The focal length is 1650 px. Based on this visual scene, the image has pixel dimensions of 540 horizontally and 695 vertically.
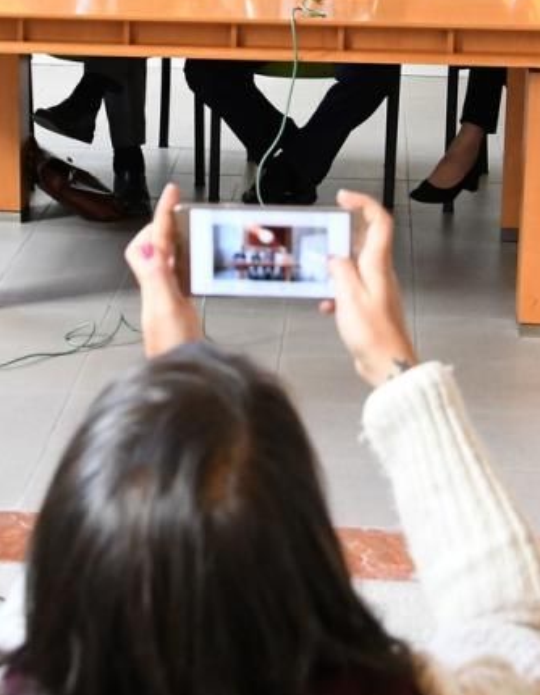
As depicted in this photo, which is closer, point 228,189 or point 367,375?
point 367,375

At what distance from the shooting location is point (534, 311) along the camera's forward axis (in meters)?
3.52

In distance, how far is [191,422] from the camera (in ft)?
2.89

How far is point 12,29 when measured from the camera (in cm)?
333

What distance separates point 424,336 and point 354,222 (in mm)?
2118

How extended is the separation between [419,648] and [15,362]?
2.36 metres

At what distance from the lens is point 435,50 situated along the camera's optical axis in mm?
3296

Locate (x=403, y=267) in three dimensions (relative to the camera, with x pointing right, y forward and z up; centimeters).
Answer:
(32, 396, 19)

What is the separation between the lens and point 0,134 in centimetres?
420

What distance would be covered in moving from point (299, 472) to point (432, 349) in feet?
8.48

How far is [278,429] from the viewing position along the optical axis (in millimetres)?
898

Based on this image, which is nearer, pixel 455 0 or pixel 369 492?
pixel 369 492

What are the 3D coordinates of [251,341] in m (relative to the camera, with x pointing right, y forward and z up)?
(-0.04, 3.49, 0.01)

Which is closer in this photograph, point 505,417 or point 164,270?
point 164,270

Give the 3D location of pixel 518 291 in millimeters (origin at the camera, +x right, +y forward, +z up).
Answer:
(531, 3567, 120)

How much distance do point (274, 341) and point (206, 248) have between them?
2071 mm

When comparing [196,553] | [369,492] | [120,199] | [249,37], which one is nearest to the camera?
[196,553]

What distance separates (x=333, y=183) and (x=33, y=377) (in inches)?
65.1

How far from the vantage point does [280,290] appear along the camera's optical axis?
1484 mm

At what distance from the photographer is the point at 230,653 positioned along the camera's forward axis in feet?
2.82

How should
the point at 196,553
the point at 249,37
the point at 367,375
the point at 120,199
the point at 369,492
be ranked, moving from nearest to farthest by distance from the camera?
the point at 196,553
the point at 367,375
the point at 369,492
the point at 249,37
the point at 120,199

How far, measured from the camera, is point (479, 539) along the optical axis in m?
1.12

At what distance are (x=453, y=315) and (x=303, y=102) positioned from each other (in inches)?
86.0
